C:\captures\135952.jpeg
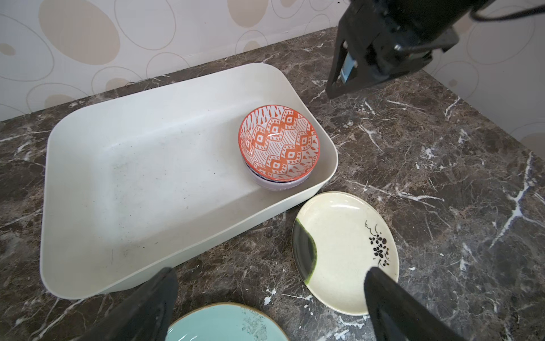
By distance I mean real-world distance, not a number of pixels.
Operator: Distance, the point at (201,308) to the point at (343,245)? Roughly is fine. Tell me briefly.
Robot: approx 20 centimetres
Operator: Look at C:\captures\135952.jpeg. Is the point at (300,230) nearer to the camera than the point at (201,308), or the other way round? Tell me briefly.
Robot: The point at (201,308) sits closer.
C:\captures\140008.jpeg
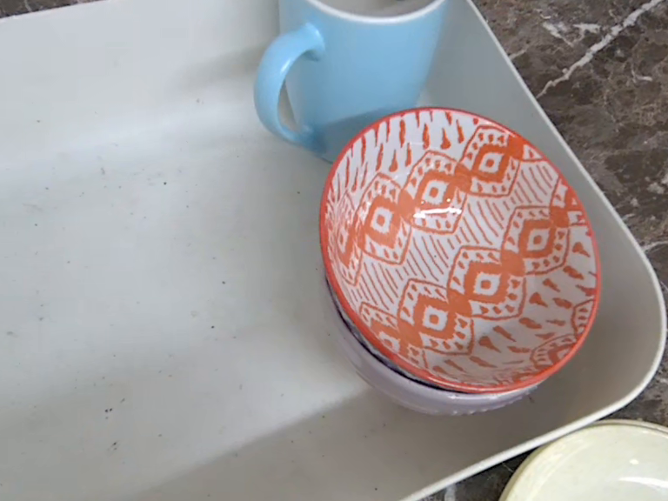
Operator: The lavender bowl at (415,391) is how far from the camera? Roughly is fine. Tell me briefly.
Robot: Its depth is about 22 centimetres.
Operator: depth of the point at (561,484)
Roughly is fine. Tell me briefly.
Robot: Approximately 25 centimetres.
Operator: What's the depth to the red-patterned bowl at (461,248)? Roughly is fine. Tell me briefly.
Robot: I'd estimate 28 centimetres.
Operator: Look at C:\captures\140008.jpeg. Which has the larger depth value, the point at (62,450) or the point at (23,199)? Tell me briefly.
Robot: The point at (23,199) is deeper.
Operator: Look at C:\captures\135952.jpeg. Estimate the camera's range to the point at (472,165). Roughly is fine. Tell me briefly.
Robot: Around 38 centimetres.
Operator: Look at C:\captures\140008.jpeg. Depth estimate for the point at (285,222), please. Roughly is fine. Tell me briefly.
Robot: Looks like 33 centimetres.
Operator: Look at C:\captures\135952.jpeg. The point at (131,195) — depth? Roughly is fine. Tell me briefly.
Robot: It's roughly 31 centimetres from the lens.
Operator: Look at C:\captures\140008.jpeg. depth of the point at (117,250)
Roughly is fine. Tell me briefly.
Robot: Looks like 31 centimetres.
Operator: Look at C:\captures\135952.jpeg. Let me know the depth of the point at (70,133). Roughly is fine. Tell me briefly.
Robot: It's 29 centimetres away.
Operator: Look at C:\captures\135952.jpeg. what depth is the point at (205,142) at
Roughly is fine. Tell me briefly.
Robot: The camera is 36 centimetres from the point at (205,142).
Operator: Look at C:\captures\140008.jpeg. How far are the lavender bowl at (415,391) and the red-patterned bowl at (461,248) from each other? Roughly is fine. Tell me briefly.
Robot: That's roughly 9 centimetres.
